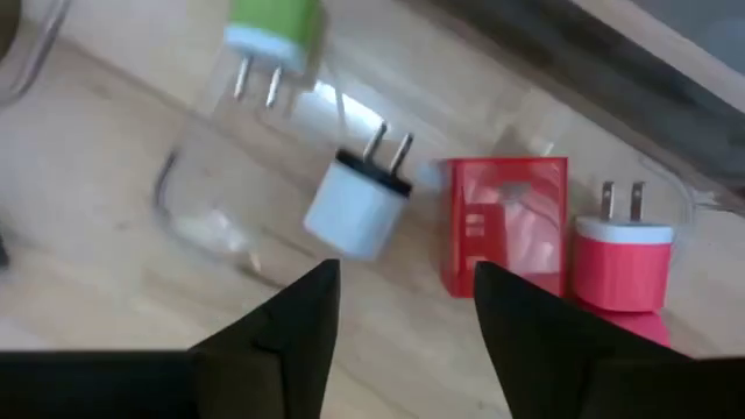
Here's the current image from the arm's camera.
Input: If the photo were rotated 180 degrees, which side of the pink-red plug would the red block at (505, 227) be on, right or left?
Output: right
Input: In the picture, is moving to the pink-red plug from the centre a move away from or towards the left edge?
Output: away from
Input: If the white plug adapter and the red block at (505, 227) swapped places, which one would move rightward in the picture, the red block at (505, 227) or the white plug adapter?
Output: the white plug adapter
